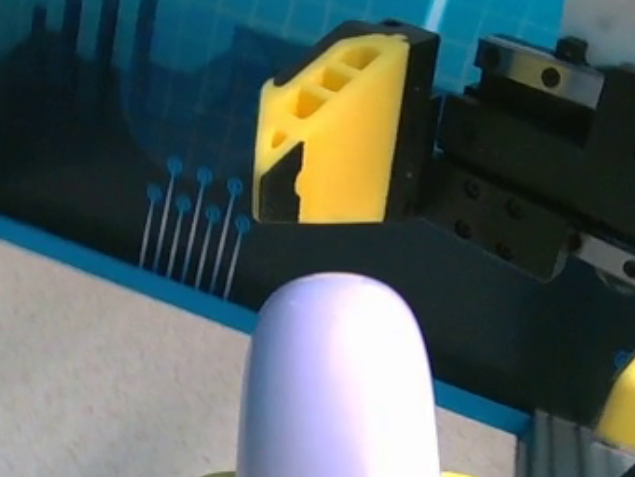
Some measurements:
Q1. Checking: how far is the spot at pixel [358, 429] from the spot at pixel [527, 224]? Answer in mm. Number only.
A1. 166

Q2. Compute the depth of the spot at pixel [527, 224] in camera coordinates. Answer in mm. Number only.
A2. 217

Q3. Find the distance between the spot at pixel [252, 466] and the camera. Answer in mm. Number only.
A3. 66

